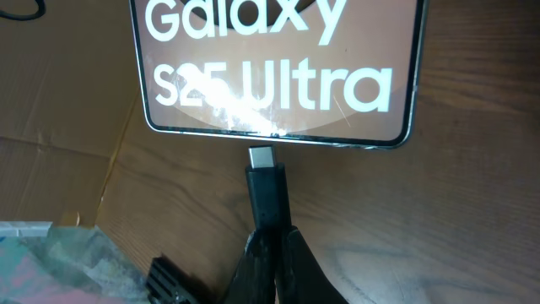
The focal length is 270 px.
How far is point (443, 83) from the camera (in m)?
0.331
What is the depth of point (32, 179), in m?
0.701
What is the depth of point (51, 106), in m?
0.694
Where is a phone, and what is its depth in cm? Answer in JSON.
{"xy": [271, 70], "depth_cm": 7.1}
